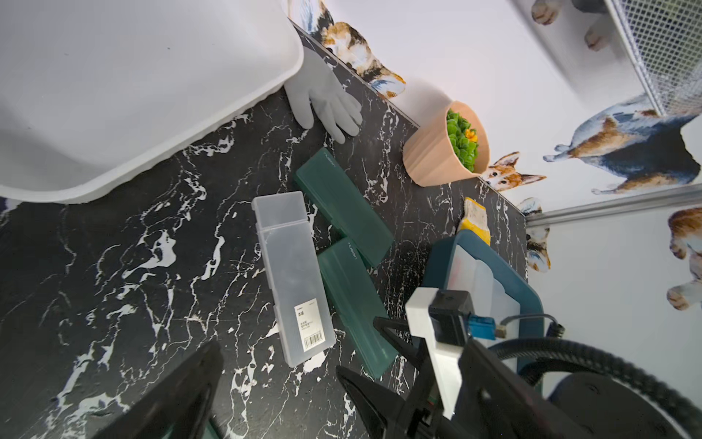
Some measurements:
The white tub at (123, 77): move left or right to align with the gripper?
Right.
Is the tan plant pot at (432, 163) currently left of the gripper? True or false?
False.
Does the gripper have to shift right to be in line with the grey glove, which stays put? True or false?
False.
